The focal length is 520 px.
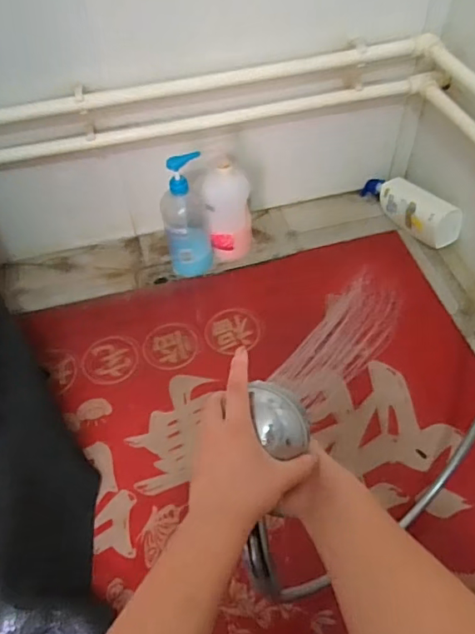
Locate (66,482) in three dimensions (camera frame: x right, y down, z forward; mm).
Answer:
(-269, 262, 806)

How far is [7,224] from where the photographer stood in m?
1.11

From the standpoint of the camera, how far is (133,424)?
0.89 metres

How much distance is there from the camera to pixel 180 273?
3.658ft

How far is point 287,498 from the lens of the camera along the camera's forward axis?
1.453 feet

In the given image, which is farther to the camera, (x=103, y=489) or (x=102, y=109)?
(x=102, y=109)

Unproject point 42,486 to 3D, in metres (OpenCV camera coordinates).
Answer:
(-0.300, 0.260, 0.785)

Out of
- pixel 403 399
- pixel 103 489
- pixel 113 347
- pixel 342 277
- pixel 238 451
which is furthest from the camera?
pixel 342 277

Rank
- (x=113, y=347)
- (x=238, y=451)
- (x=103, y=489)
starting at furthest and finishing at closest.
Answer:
1. (x=113, y=347)
2. (x=103, y=489)
3. (x=238, y=451)

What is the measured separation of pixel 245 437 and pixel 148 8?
81.2 centimetres

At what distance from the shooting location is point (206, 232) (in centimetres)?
108.1

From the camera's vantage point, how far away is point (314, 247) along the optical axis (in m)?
1.17

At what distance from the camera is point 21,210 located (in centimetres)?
110.3

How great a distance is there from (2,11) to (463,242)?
96.1 cm

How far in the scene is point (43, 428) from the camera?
0.85 metres

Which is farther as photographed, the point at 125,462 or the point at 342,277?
the point at 342,277

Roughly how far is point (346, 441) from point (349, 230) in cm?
52.7

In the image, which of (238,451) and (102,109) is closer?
(238,451)

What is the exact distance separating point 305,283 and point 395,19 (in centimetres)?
52.3

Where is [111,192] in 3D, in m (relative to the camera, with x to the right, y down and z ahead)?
(-0.272, -0.267, 1.125)

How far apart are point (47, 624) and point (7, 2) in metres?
0.91

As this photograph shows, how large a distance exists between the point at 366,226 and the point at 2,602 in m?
0.99

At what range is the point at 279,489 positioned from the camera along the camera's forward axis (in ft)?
1.30
